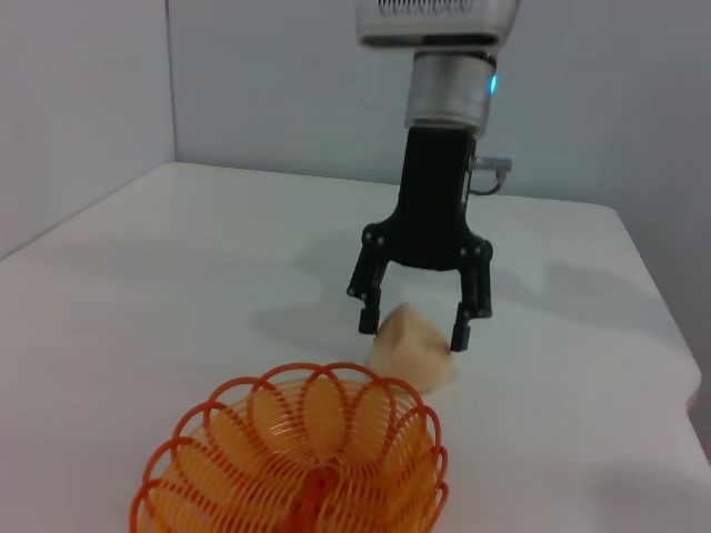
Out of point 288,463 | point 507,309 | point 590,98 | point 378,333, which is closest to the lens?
point 288,463

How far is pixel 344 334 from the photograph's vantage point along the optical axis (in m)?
0.521

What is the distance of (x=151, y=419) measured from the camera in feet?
1.363

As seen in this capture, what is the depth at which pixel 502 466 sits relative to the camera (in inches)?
15.61

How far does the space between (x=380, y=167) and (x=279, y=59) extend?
18.2 centimetres

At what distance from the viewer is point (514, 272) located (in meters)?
0.650

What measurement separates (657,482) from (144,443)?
11.68 inches

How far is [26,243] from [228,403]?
353 mm

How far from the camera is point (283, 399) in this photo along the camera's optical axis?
371 mm

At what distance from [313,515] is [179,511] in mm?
62

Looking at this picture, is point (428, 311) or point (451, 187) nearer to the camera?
point (451, 187)

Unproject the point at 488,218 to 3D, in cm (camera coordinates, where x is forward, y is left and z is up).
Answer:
(78.7, -16.3, 6.0)

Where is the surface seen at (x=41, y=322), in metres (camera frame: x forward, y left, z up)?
(0.511, 0.229, -0.040)

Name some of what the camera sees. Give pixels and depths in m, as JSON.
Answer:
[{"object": "pastry", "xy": [413, 353], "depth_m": 0.428}, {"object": "basket", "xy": [322, 444], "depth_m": 0.364}]

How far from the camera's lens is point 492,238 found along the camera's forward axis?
72.9 centimetres

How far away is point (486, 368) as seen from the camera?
0.493 m

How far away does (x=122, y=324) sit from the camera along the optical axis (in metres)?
0.516

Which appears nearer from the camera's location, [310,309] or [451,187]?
[451,187]
